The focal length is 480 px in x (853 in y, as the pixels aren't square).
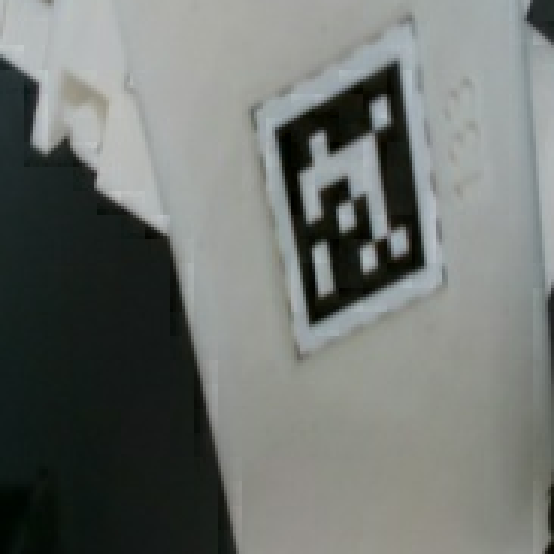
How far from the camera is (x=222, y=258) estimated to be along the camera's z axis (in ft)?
0.269

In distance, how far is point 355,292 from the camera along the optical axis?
0.271 feet

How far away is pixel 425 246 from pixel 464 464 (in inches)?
0.99

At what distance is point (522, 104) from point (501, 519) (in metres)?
0.043

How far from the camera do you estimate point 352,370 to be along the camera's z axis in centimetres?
8.6

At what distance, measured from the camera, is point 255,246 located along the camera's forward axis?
82mm

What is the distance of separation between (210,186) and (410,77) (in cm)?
3.4

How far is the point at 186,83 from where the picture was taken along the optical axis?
0.251 feet

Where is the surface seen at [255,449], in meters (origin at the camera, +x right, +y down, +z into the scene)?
(-0.004, 0.018, 0.089)

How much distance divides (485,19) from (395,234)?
0.023m

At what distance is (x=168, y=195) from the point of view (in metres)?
0.080

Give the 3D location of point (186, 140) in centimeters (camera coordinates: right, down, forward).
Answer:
(-1.5, -1.3, 7.8)

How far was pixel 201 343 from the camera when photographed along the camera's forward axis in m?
0.085

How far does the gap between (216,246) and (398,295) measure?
0.104 ft

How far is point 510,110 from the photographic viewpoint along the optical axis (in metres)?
0.077

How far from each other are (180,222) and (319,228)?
0.078ft

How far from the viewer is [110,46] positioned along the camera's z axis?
10.6cm

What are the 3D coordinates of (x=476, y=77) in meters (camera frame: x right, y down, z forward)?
(0.032, -0.018, 0.076)
